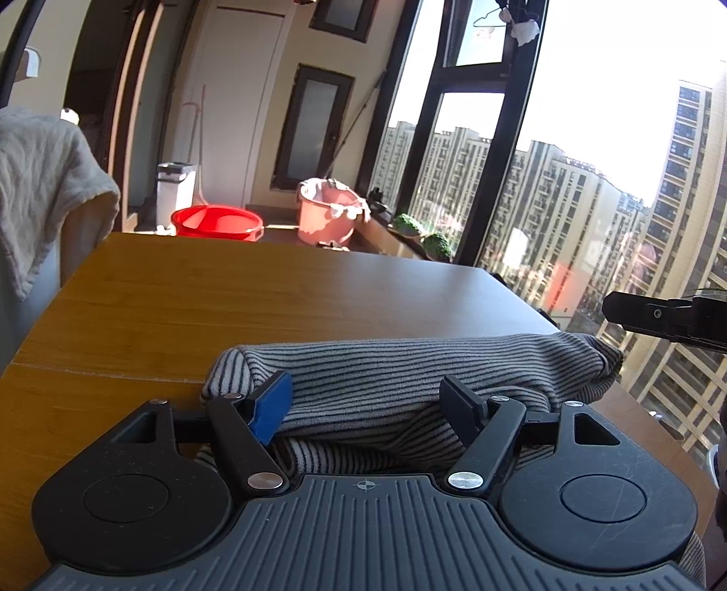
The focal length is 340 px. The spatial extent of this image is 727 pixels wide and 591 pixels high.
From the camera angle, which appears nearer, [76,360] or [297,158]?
[76,360]

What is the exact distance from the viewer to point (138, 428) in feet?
0.245

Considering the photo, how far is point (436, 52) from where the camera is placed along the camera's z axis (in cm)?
155.2

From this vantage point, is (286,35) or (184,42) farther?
(286,35)

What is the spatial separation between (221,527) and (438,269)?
1.613 ft

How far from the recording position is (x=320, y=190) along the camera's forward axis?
2.212 meters

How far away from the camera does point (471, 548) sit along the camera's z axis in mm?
43

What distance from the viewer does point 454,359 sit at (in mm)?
163

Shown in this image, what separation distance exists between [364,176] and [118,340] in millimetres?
2508

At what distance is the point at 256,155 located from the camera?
217.1 centimetres

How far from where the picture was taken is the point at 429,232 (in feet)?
5.987

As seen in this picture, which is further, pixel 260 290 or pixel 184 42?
pixel 184 42

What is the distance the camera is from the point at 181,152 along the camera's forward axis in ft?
6.239

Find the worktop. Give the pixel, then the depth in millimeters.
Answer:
[227,295], 292 millimeters

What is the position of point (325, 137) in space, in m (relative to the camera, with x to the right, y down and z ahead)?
(-0.286, -1.205, 2.321)

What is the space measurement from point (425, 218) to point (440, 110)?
2.149 ft

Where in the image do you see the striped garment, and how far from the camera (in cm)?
(409, 364), 15.5 cm

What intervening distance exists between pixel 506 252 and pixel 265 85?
1.899m

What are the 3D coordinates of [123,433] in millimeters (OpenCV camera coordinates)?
(-64, 35, 69)
